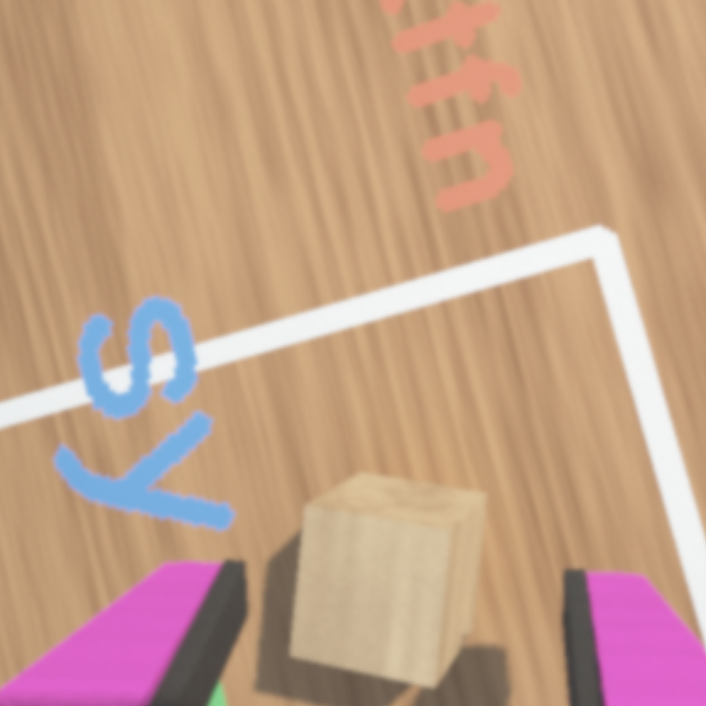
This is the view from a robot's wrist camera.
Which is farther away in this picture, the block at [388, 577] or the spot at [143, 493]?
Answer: The spot at [143, 493] sits farther back.
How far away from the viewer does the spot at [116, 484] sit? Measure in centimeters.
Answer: That's 14.6 centimeters.
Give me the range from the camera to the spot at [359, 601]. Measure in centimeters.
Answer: The depth is 11.3 centimeters.
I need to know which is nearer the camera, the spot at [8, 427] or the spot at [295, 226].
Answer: The spot at [295, 226] is nearer the lens.
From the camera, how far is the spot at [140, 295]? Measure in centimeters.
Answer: About 14.2 centimeters from the camera.
